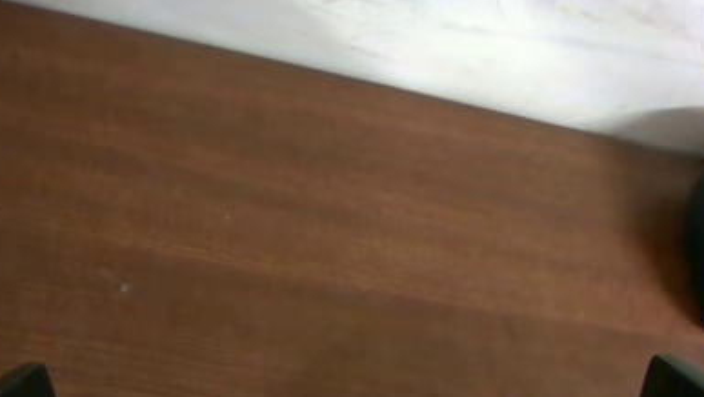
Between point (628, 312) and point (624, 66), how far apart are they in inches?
6.49

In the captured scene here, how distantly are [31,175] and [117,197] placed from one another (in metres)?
0.05

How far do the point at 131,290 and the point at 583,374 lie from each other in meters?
0.28

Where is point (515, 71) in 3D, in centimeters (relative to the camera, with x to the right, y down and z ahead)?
(11.3, -8.7, 40.4)

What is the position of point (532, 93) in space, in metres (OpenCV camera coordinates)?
(0.130, -0.075, 0.423)

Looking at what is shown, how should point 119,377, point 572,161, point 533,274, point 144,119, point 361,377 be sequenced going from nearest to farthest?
point 119,377 < point 361,377 < point 144,119 < point 533,274 < point 572,161

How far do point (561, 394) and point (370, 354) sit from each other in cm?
12.4

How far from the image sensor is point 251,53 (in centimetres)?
41.1

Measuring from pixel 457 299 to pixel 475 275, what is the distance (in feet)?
0.07

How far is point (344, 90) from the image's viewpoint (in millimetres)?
416

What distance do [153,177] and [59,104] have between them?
75 mm

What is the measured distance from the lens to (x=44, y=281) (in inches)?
12.60

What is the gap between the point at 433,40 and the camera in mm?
384

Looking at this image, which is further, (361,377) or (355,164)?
(355,164)

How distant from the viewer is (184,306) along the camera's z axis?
33.3 centimetres

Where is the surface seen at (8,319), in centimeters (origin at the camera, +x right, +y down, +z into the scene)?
(-18.0, 6.3, 30.8)

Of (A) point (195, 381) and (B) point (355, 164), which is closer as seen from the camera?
(A) point (195, 381)

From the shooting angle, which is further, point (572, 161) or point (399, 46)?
point (572, 161)

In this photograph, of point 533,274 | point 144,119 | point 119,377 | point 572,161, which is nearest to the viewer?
point 119,377

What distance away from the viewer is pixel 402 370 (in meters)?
0.35

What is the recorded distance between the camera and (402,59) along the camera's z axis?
404 millimetres

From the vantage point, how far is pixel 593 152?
0.45 metres

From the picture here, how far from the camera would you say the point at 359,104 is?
16.29 inches
